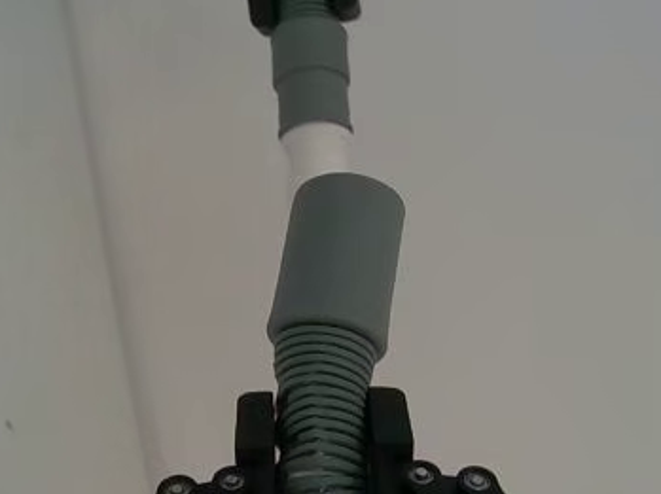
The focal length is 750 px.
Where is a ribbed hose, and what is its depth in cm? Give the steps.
Location: (324, 364)
Edge pixels: (282, 448), (365, 447)
Size in the image = √((365 - 282)² + (448 - 447)²) = 83 px
Physical size ≈ 1.8 cm
Distance from the camera = focal length × physical size / size in the image = 750 × 1.8 / 83 = 16.3 cm
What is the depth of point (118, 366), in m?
0.451
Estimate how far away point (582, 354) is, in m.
0.495
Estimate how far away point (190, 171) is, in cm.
59.9
